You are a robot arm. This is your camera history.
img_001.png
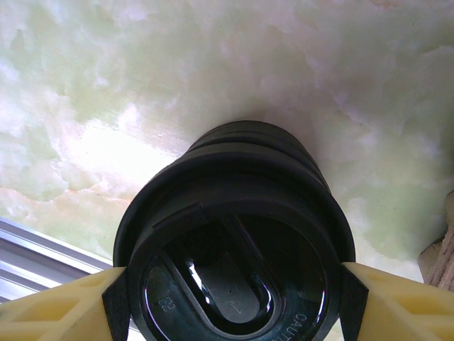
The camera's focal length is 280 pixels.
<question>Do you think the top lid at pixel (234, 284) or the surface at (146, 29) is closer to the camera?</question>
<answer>Looking at the top lid at pixel (234, 284) and the surface at (146, 29), the camera sits closer to the top lid at pixel (234, 284).</answer>
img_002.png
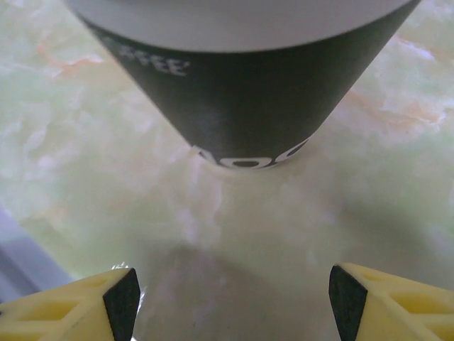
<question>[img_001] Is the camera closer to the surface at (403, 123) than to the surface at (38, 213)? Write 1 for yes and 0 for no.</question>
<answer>1</answer>
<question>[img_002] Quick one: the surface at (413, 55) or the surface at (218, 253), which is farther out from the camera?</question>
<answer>From the camera's viewpoint, the farther of the surface at (218, 253) and the surface at (413, 55) is the surface at (413, 55).</answer>
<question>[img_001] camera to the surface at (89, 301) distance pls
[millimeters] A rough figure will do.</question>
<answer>The distance from the camera to the surface at (89, 301) is 68mm.</answer>
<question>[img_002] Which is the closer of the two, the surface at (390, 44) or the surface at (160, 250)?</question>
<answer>Between the surface at (390, 44) and the surface at (160, 250), the lens is nearest to the surface at (160, 250).</answer>
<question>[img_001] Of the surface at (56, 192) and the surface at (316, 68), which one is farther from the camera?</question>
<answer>Of the surface at (316, 68) and the surface at (56, 192), the one sitting further away is the surface at (56, 192).</answer>
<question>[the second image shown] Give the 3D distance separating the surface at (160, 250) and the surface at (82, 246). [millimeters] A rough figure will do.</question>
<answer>The surface at (82, 246) lies at a distance from the surface at (160, 250) of about 37mm.</answer>
